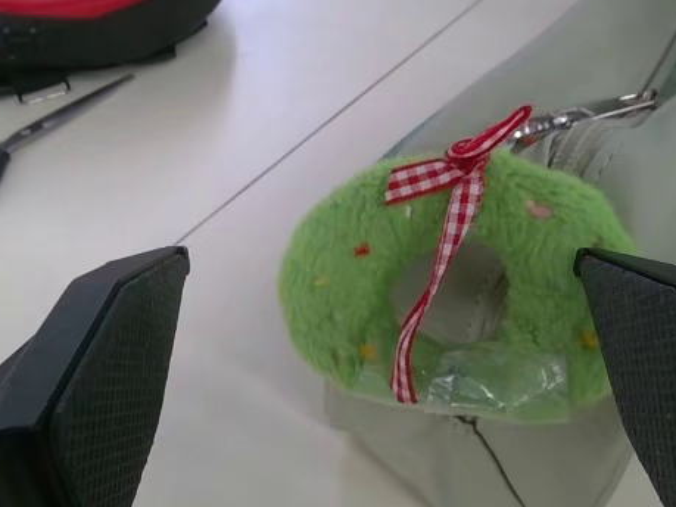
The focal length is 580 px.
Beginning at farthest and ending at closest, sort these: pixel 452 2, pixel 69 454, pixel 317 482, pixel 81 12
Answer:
pixel 452 2
pixel 81 12
pixel 317 482
pixel 69 454

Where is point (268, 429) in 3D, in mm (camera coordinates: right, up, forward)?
(-29, -74, 246)

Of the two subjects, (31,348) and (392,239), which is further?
(392,239)

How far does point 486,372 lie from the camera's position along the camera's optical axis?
0.130 m

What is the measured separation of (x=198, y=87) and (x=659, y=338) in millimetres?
386

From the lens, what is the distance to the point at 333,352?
0.454ft

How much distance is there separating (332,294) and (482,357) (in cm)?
3.6

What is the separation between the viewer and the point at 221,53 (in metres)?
0.440

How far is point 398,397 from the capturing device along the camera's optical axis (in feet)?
0.447

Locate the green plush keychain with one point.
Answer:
(457, 283)

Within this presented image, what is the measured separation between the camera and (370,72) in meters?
0.420

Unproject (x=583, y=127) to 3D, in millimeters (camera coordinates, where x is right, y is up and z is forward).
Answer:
(58, 30, 136)

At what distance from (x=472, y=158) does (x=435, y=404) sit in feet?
0.189

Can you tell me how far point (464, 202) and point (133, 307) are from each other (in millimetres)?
70

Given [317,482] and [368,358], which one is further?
[317,482]

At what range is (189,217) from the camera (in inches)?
13.02

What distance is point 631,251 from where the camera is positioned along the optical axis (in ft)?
0.379

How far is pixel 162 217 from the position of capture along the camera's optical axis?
0.331 metres
